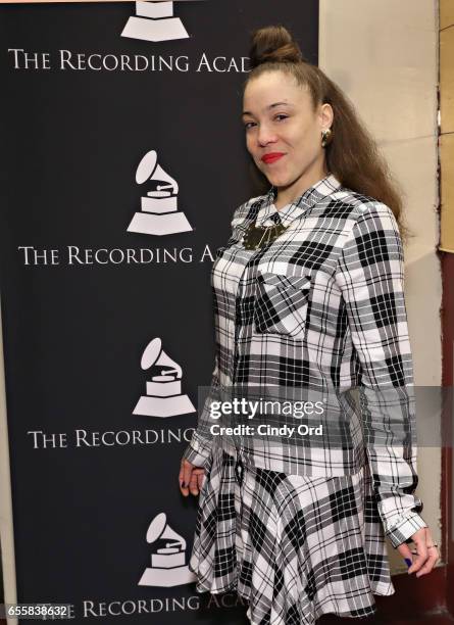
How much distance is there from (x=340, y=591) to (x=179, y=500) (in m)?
0.86

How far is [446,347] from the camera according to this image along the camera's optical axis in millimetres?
2297

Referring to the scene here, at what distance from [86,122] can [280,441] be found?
1.14m

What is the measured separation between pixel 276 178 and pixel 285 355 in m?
0.40

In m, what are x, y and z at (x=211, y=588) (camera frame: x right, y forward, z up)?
(-0.04, 1.70, -0.66)

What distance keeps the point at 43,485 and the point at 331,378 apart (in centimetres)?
116

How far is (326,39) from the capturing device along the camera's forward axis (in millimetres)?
2111

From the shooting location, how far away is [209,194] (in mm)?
2168

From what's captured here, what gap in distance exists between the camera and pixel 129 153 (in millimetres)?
2119

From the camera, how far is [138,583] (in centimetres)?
231

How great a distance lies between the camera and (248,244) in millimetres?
1654

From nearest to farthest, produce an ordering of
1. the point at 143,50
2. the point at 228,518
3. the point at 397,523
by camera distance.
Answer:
the point at 397,523, the point at 228,518, the point at 143,50

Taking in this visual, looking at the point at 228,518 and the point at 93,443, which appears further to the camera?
the point at 93,443

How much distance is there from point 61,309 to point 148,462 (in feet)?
1.82

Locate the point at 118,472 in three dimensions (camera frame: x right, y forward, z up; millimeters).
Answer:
(-345, 2256, -509)

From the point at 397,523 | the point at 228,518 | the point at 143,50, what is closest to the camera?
the point at 397,523

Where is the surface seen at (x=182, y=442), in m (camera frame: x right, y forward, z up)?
(-0.14, 2.26, -0.42)

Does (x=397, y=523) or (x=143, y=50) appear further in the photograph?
(x=143, y=50)

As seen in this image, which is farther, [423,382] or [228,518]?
[423,382]

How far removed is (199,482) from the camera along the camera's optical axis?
196 centimetres

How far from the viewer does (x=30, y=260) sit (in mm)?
2135

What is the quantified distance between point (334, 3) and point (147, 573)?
187 cm

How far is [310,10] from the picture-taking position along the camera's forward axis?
2109 mm
